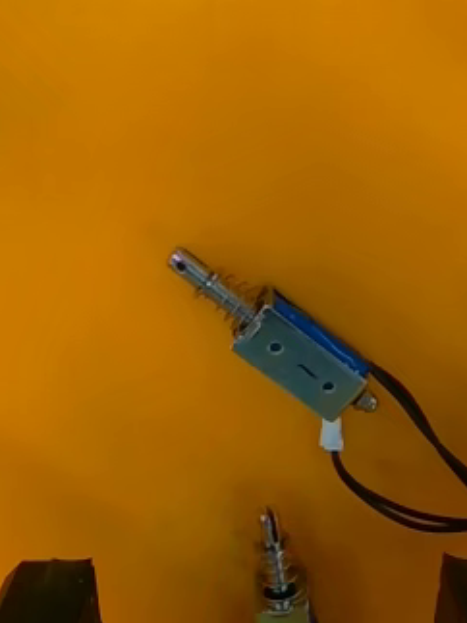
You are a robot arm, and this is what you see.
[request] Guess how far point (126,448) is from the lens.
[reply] I'd estimate 7.8 inches.
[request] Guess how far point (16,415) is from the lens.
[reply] I'd estimate 7.6 inches.
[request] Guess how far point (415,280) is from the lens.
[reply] I'd estimate 7.1 inches.
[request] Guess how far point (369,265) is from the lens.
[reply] I'd estimate 7.0 inches.
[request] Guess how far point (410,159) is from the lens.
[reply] I'd estimate 6.6 inches.
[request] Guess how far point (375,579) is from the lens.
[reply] I'd estimate 8.3 inches.
